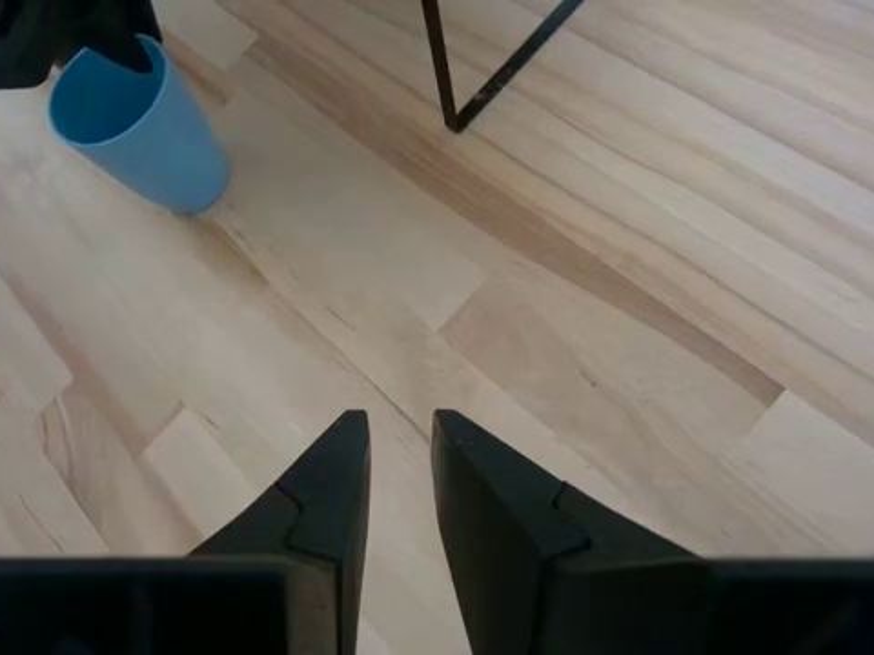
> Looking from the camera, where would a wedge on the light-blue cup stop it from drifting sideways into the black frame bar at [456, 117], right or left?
right
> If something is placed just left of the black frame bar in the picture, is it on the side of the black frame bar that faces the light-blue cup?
yes
